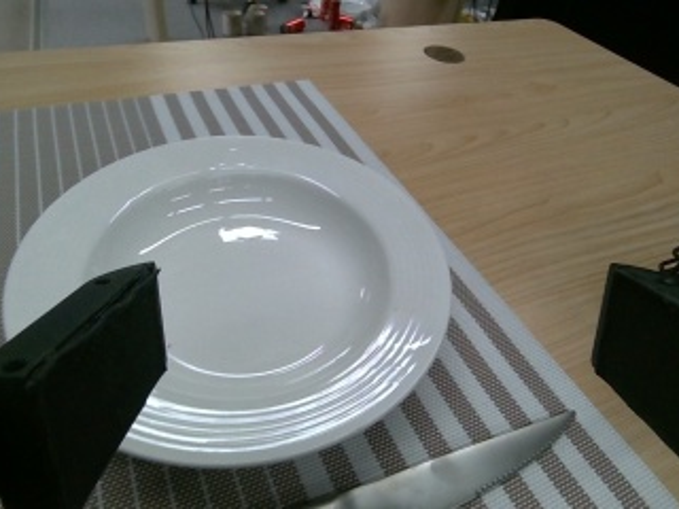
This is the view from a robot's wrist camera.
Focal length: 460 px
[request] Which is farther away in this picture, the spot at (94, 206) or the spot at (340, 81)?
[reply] The spot at (340, 81)
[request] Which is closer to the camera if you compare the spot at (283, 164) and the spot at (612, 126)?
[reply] The spot at (283, 164)
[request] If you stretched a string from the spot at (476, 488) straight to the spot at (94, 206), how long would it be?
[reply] Approximately 23 cm
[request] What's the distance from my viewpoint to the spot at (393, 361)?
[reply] Approximately 20 cm
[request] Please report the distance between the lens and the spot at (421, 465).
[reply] Approximately 20 cm
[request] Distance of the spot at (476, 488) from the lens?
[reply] Approximately 19 cm
